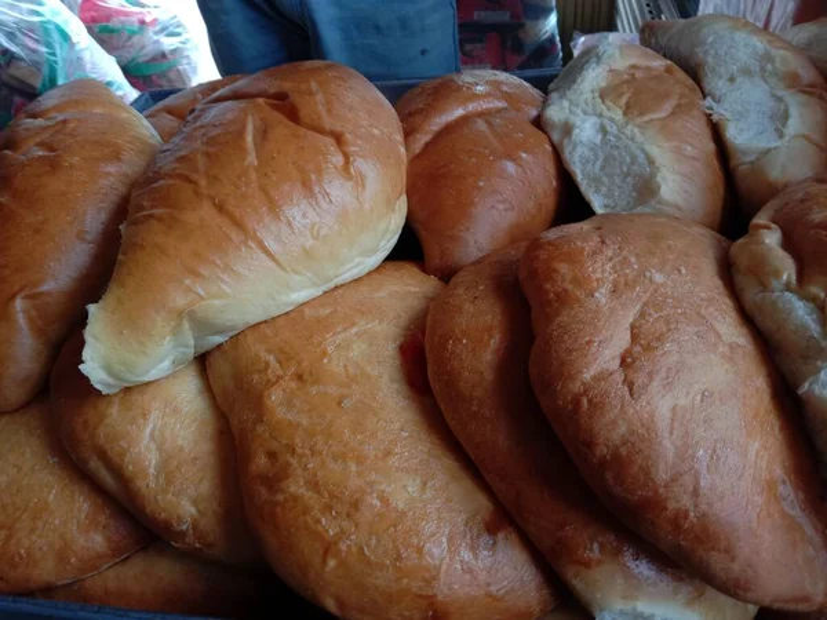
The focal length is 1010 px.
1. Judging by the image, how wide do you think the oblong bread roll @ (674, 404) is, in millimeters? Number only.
105
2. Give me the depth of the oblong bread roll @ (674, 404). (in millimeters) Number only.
476
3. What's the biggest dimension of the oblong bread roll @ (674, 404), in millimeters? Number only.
212
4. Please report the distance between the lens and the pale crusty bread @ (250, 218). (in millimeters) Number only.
558
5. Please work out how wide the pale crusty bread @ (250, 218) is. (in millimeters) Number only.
119
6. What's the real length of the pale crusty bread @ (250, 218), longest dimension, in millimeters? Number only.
228
